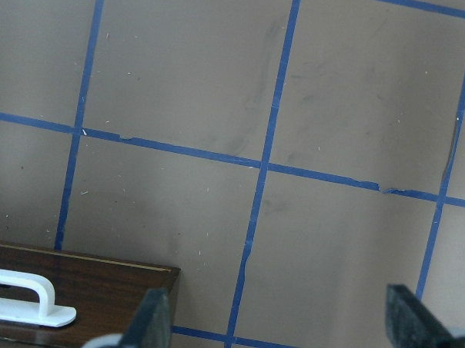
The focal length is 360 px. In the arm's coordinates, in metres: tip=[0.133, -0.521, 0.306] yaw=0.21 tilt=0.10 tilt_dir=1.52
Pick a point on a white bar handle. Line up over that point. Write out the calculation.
White bar handle: at (45, 313)
Where the gripper would land: (253, 207)
Offset right in the image ~ -0.194 m
Offset up in the image ~ -0.073 m
Image right, in the arm's axes = (cos(yaw), sin(yaw)) = (cos(0.21), sin(0.21)) = (0.978, 0.208)
Image up, in the arm's axes = (-sin(yaw), cos(yaw)) = (-0.208, 0.978)
Move = offset right * image right + offset up * image up = -0.194 * (0.978, 0.208) + (-0.073) * (-0.208, 0.978) = (-0.175, -0.112) m
New position = tip + move = (0.133, -0.521) + (-0.175, -0.112) = (-0.042, -0.633) m
Distance to move = sqrt((-0.175)**2 + (-0.112)**2) = 0.208 m
Lined up to begin with (within 0.02 m)? 0.208 >= 0.02, so no
